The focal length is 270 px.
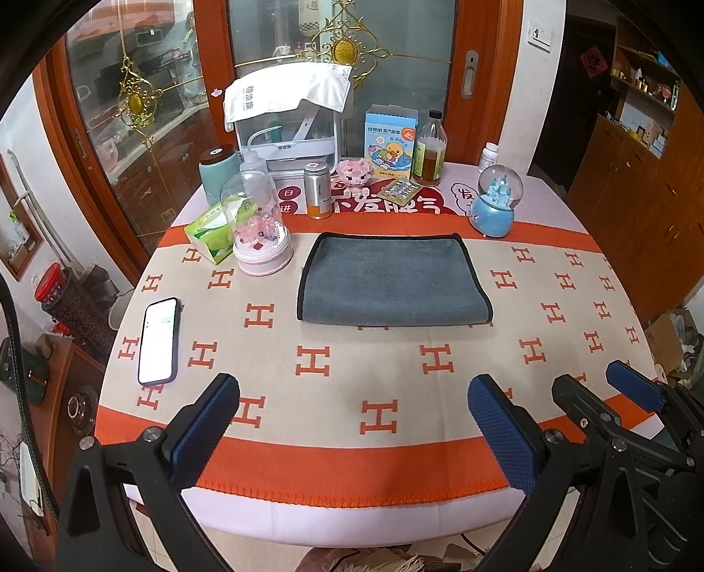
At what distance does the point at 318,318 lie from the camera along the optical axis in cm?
38.2

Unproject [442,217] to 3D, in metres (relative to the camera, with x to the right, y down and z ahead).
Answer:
(0.197, -0.153, 0.569)

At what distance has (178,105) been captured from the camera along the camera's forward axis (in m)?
0.824

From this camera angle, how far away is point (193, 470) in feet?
0.211

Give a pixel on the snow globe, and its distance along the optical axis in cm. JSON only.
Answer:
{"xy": [495, 205], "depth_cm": 48.6}

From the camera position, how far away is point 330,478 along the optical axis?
264 mm

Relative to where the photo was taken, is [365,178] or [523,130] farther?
[523,130]

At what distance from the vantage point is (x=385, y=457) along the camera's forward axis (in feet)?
0.924

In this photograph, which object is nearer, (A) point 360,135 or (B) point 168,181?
(A) point 360,135

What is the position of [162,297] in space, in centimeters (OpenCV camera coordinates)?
(-36.3, 1.7, 43.3)

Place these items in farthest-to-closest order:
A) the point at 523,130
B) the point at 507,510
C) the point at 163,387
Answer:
the point at 523,130, the point at 163,387, the point at 507,510

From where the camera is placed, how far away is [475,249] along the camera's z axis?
50.7 centimetres

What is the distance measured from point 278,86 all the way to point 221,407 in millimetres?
628

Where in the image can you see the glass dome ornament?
[259, 229]

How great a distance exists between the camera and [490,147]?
659 millimetres

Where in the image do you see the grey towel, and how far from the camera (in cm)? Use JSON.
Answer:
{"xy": [393, 282], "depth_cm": 43.7}

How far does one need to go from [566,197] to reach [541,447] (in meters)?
2.691

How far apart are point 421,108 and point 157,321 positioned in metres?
0.852

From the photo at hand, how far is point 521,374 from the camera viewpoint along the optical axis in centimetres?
34.2

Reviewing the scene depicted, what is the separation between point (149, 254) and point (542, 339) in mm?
1544
